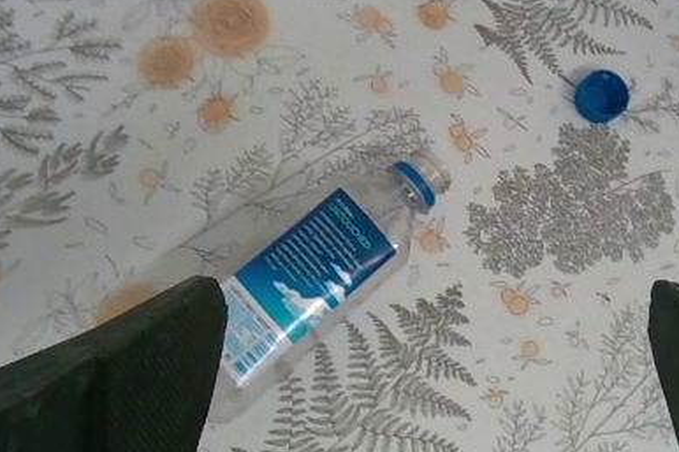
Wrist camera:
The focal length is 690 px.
Is the loose blue cap more than 0.7 inches in width? (Y/N)
Answer:
Y.
Which sits in front relative to the camera, the loose blue cap or the labelled bottle?
Answer:
The labelled bottle.
Taking depth into account, what's the distance between the loose blue cap near (600, 95) and the labelled bottle near (312, 266)? Answer in inches.
Answer:
About 8.4 inches.
